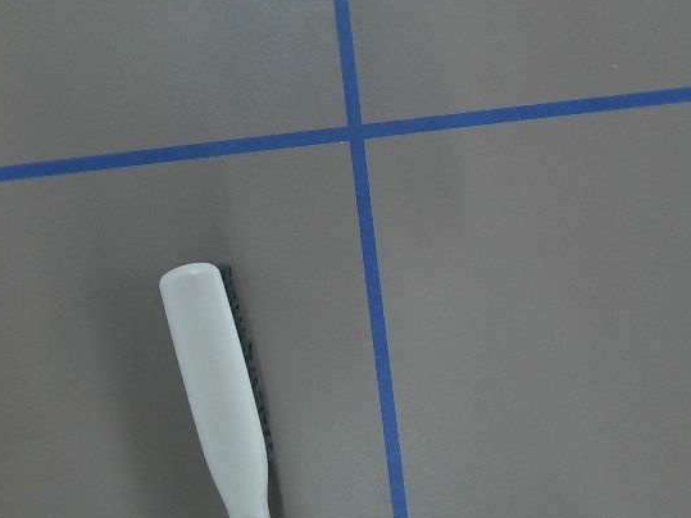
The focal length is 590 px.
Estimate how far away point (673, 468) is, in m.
0.42
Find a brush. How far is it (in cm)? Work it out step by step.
Location: (212, 350)
Opposite edges: (202, 444), (264, 428)
Size in pixels = √((264 - 202)² + (444 - 428)²) = 64 px
Real size ≈ 3.8 cm
Depth = focal length · real size / size in pixels = 590 · 3.8 / 64 = 35.0 cm
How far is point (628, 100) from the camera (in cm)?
41.5
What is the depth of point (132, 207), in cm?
41.0
